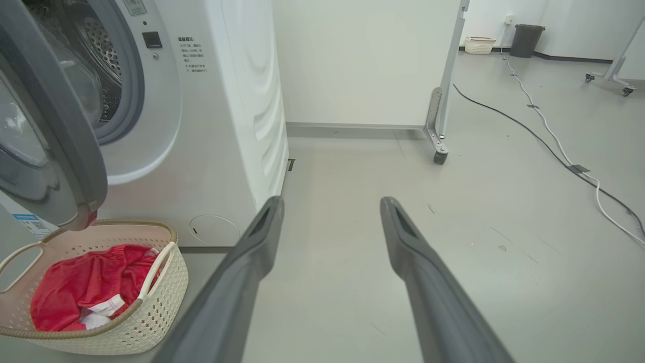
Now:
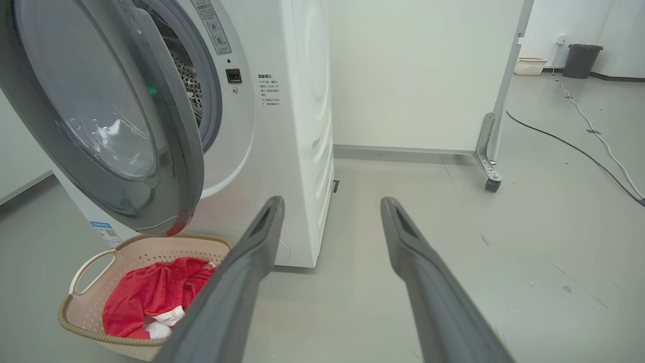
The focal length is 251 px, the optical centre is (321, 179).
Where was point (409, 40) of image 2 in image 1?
[358, 11]
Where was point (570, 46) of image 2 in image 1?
[517, 26]
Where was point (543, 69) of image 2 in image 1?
[492, 49]
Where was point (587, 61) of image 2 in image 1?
[531, 41]
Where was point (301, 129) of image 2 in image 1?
[234, 100]
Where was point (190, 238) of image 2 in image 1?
[126, 224]
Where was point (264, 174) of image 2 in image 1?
[199, 150]
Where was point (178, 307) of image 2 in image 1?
[116, 296]
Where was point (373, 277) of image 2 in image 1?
[325, 250]
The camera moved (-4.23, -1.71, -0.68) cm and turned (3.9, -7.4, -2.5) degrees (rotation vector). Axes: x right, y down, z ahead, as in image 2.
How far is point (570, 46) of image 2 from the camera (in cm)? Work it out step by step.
In image 1: (517, 26)
Lens distortion: too large to triangulate
Estimated depth ≈ 219.4 cm
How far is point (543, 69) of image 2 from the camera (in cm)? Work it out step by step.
In image 1: (492, 49)
Lens distortion: too large to triangulate
Estimated depth ≈ 242.5 cm
